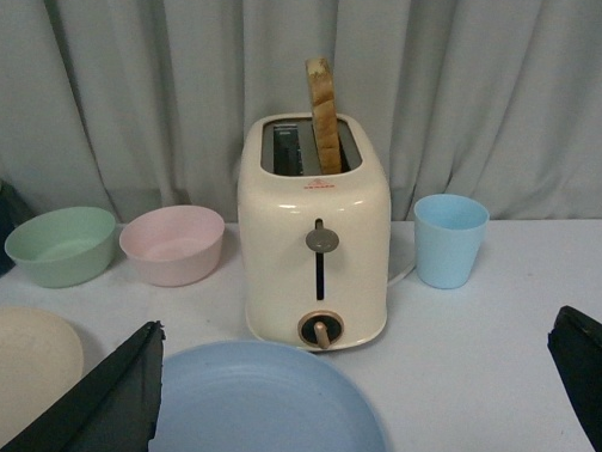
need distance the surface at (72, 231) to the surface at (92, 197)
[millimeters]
49 millimeters
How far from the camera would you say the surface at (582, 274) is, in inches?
21.2 inches
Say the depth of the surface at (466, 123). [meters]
0.536 meters
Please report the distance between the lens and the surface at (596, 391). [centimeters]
8.4 centimeters
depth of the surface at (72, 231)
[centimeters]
59.0 centimeters
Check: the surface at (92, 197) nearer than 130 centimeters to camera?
yes
